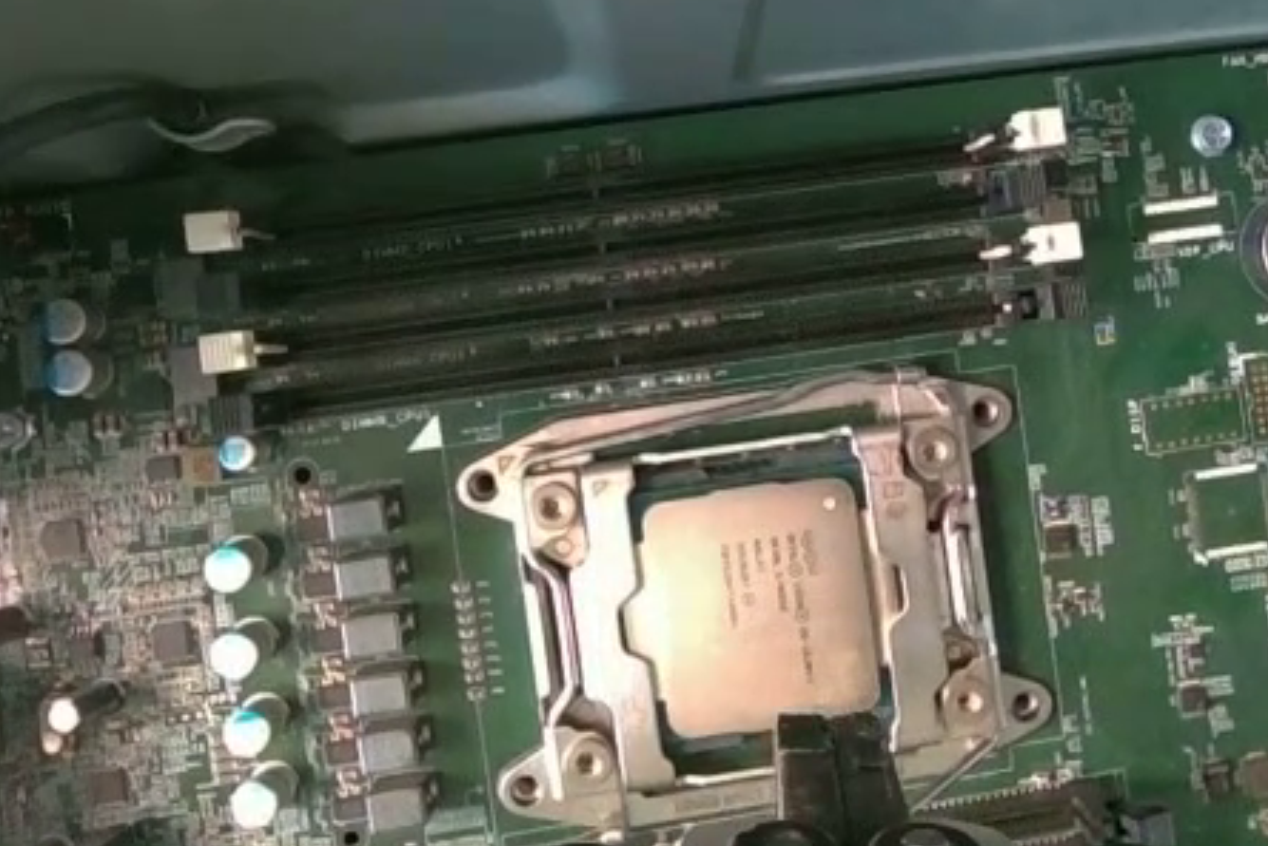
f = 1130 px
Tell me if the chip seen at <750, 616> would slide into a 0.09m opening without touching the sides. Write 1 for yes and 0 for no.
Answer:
1
